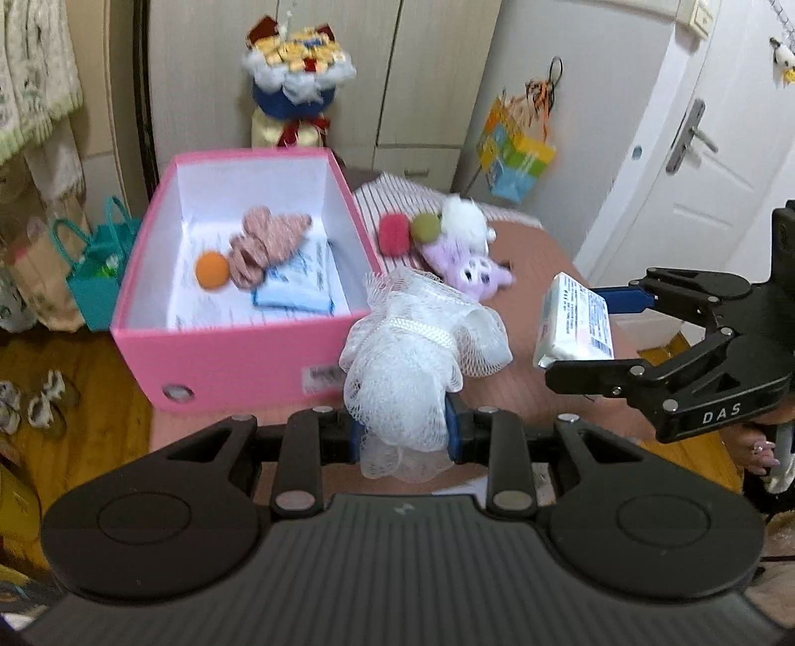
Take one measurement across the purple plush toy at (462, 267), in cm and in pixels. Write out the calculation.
Physical size ≈ 10.5 cm
Edges: (425, 244), (497, 289)
Apparent size = sqrt((497 - 425)^2 + (289 - 244)^2) = 85 px
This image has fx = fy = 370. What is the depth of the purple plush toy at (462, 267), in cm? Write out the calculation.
Distance = focal length * physical size / apparent size = 370 * 10.5 / 85 = 45.7 cm
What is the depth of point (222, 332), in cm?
21.7
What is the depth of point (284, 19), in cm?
73.3
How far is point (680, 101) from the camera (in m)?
0.57
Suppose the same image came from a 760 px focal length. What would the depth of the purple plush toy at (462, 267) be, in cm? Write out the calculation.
Distance = focal length * physical size / apparent size = 760 * 10.5 / 85 = 93.9 cm
